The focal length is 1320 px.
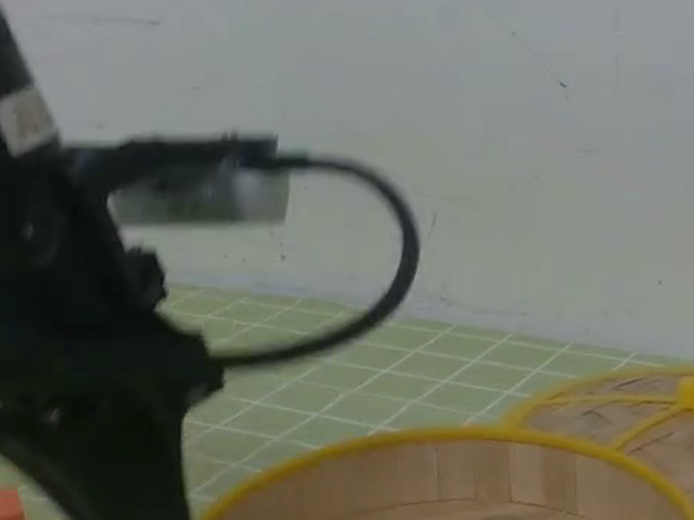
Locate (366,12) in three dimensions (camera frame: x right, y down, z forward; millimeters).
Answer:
(14, -170, 911)

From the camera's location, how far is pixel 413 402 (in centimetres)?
80.8

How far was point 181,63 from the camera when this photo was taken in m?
1.02

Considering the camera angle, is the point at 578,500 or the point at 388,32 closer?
the point at 578,500

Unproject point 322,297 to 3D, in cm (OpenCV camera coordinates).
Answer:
(-1.8, 2.9, 100.7)

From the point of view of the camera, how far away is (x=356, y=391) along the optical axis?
837 millimetres

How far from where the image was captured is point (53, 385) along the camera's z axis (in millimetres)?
385

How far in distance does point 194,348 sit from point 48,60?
0.75m

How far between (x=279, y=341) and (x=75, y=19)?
0.33m

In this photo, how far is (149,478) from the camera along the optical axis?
16.08 inches

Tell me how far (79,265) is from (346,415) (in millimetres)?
430

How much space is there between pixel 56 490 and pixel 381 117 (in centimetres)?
56.2

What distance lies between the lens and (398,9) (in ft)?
2.94

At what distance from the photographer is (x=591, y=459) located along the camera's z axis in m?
0.59

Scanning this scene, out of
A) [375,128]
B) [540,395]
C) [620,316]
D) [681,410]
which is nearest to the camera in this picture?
[681,410]

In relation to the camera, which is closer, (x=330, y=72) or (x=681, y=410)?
(x=681, y=410)

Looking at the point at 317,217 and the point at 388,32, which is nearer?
the point at 388,32

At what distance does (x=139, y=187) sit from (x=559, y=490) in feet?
0.86

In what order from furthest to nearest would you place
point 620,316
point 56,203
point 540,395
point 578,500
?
1. point 620,316
2. point 540,395
3. point 578,500
4. point 56,203

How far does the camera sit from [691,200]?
0.81 metres

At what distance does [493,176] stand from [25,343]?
0.55 meters

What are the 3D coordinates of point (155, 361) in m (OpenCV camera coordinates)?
(-0.056, 0.030, 0.395)

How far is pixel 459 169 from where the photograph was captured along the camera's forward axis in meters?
0.91
